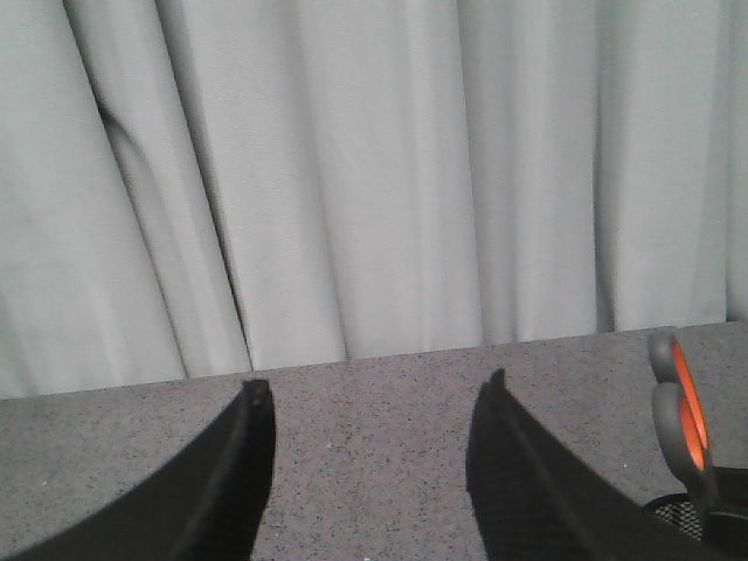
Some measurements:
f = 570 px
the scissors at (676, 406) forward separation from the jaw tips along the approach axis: 5 in
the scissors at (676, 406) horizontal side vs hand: Right
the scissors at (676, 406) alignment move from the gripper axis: Right by 6 in; down by 4 in
